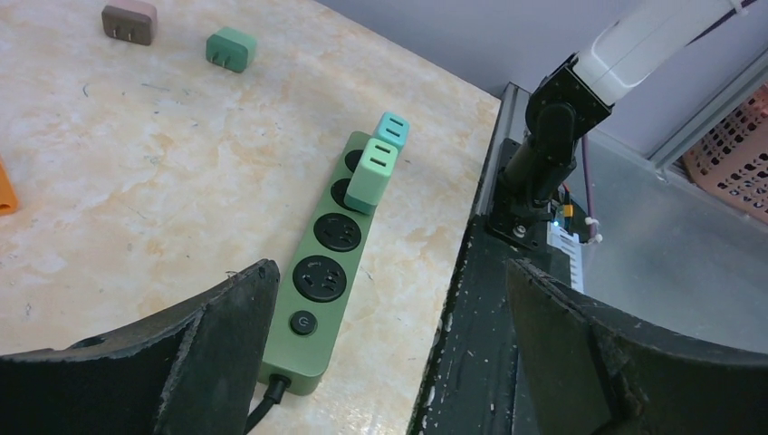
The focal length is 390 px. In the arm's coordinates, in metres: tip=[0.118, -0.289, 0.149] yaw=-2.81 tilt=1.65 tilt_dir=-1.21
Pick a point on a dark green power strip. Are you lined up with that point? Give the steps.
Dark green power strip: at (318, 280)
Spot straight below the gripper: (319, 399)
Offset right in the picture ≈ -0.016 m
Offset up in the picture ≈ 0.064 m
Picture right, in the arm's axes = (cos(yaw), sin(yaw)) = (cos(-2.81), sin(-2.81)) = (-0.946, -0.326)
Picture up, in the arm's axes = (-sin(yaw), cos(yaw)) = (0.326, -0.946)
Move = offset right · picture right + offset up · picture up = -0.016 · (-0.946, -0.326) + 0.064 · (0.326, -0.946) = (0.036, -0.055) m
Goal = tip + move = (0.118, -0.289) + (0.036, -0.055) = (0.154, -0.344) m
Distance to move = √(0.036² + (-0.055)²) = 0.066 m
Lined up (within 0.02 m)? 0.066 ≥ 0.02, so no
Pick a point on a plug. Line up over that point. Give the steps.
Plug: at (230, 45)
Spot straight below the gripper: (319, 399)
Offset right in the picture ≈ -0.150 m
Offset up in the picture ≈ 0.334 m
Picture right, in the arm's axes = (cos(yaw), sin(yaw)) = (cos(-2.81), sin(-2.81)) = (-0.946, -0.326)
Picture up, in the arm's axes = (-sin(yaw), cos(yaw)) = (0.326, -0.946)
Move = offset right · picture right + offset up · picture up = -0.150 · (-0.946, -0.326) + 0.334 · (0.326, -0.946) = (0.251, -0.267) m
Goal = tip + move = (0.118, -0.289) + (0.251, -0.267) = (0.369, -0.556) m
Distance to move = √(0.251² + (-0.267)²) = 0.366 m
Already lined up (within 0.02 m)? 0.366 ≥ 0.02, so no
